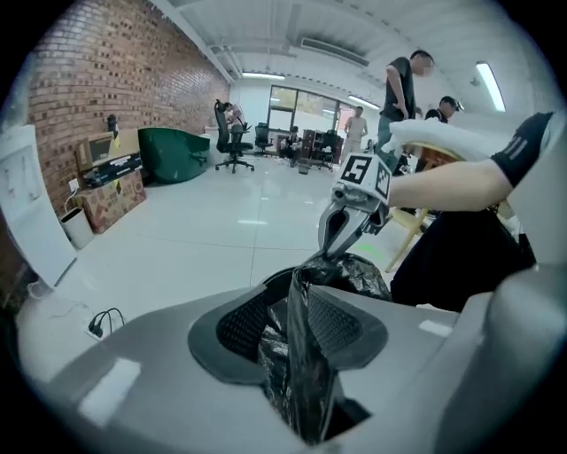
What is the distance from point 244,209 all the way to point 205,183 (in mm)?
844

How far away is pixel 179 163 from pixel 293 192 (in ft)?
4.822

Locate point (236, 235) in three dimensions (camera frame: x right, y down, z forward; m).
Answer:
(-0.299, 0.081, 0.800)

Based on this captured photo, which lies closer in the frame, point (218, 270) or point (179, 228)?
point (218, 270)

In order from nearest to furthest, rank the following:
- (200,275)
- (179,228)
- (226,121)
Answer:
(200,275)
(179,228)
(226,121)

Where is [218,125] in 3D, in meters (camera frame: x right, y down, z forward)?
(-1.048, -1.524, 1.701)

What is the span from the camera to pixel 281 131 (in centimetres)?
439.2

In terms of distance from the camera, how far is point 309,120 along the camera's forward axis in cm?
427.7

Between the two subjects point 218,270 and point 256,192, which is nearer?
point 218,270

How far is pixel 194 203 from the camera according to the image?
104.6 centimetres

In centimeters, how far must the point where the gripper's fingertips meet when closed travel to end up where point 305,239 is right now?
76.7

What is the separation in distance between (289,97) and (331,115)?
175.4 cm

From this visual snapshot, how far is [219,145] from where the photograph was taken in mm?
1868

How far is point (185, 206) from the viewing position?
986 mm

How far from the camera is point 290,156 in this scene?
9.853 feet

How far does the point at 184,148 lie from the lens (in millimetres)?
1259

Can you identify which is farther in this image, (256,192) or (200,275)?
(256,192)

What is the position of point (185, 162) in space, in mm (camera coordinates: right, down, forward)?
(-1259, -755, 1380)

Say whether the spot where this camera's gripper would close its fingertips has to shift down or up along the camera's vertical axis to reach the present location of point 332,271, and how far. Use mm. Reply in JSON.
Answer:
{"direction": "down", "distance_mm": 25}

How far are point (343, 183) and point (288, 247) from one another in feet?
1.955

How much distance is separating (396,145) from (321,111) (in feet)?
16.656

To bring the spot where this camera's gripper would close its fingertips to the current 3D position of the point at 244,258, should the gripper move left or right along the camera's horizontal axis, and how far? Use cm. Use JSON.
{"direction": "left", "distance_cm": 21.9}

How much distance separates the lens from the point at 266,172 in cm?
229.2

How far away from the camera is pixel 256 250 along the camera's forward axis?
0.721m

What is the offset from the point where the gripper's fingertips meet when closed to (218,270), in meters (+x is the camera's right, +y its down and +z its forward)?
(-0.321, 0.171, 0.459)

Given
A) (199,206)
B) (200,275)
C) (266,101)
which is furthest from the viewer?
(266,101)

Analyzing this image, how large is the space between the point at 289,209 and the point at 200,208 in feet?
2.494
